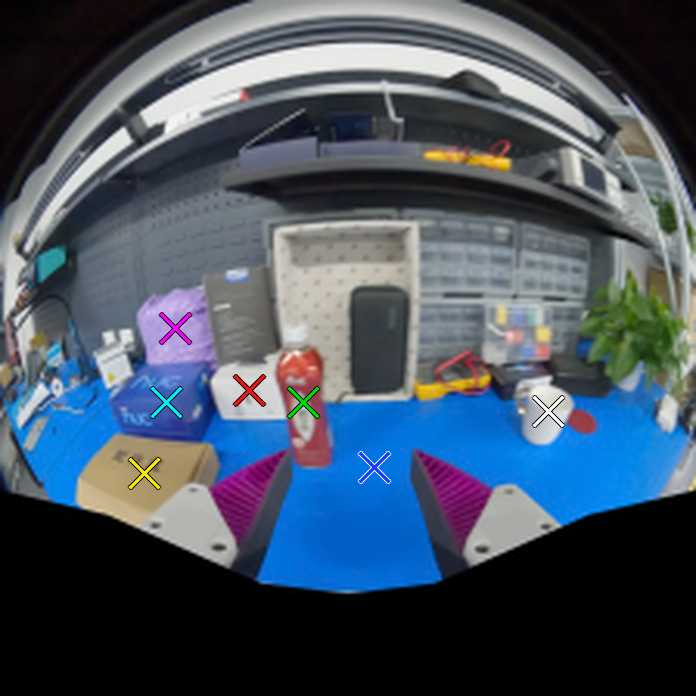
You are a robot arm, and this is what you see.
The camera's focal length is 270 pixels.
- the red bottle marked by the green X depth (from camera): 33.5 cm.
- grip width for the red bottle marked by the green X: 4.5 cm.
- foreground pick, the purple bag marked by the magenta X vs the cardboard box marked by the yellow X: The cardboard box.
